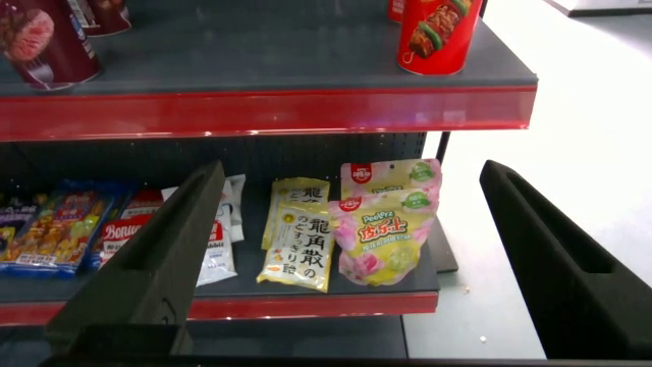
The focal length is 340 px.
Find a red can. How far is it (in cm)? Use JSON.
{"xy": [440, 20], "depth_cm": 27.5}
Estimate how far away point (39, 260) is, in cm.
63.8
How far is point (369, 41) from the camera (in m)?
0.373
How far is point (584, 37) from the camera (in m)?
2.503
